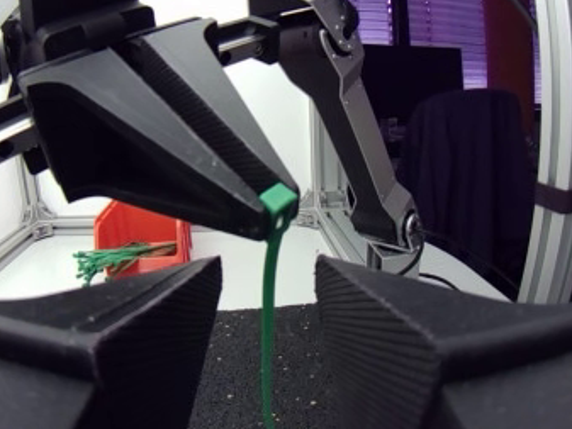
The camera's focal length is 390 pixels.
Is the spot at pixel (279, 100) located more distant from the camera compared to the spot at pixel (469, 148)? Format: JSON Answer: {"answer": false}
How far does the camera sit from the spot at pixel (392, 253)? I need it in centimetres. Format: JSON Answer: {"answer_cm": 49.6}
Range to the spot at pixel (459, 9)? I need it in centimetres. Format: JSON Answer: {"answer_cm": 238.7}
